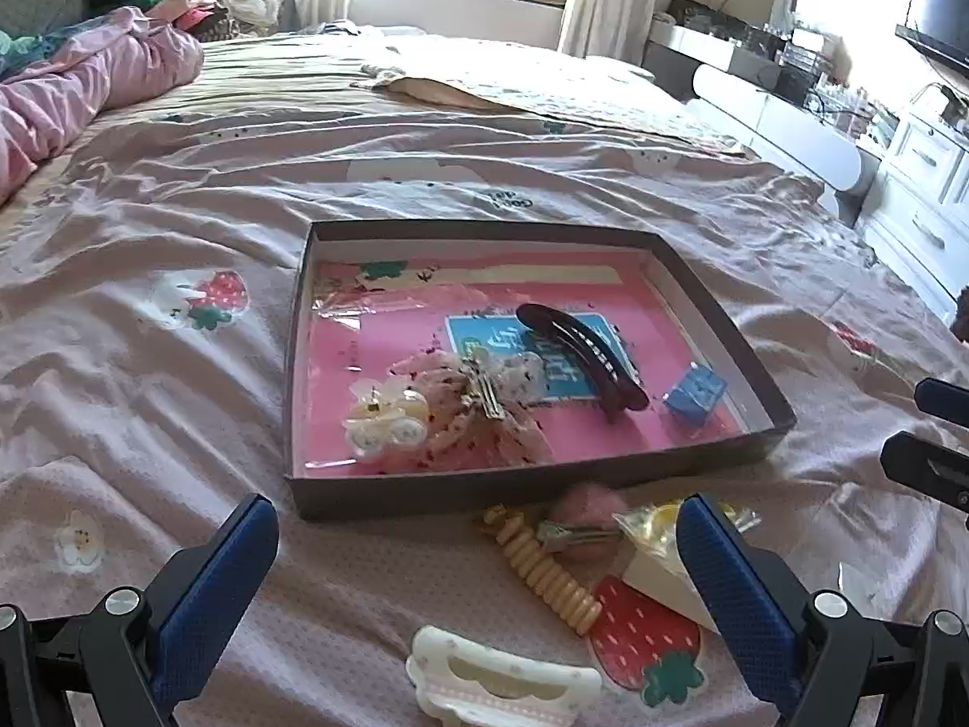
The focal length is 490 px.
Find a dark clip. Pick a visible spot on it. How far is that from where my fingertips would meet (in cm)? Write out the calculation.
Where the fingertips would meet: at (473, 495), depth ≈ 13.1 cm
Dark clip: at (586, 352), depth ≈ 30.3 cm
Ahead = object depth - fingertip depth = 30.3 - 13.1 = 17.2 cm
Right of the fingertips ≈ 7.0 cm
Down from the fingertips ≈ -4.4 cm
Straight-line distance = sqrt(ahead^2 + right^2 + down^2) = sqrt(17.2^2 + 7.0^2 + (-4.4)^2) = 19.1 cm
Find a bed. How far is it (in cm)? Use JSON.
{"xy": [75, 415], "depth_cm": 22.6}
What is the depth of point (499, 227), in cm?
38.7
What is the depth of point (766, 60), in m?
1.619
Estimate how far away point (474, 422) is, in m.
0.251
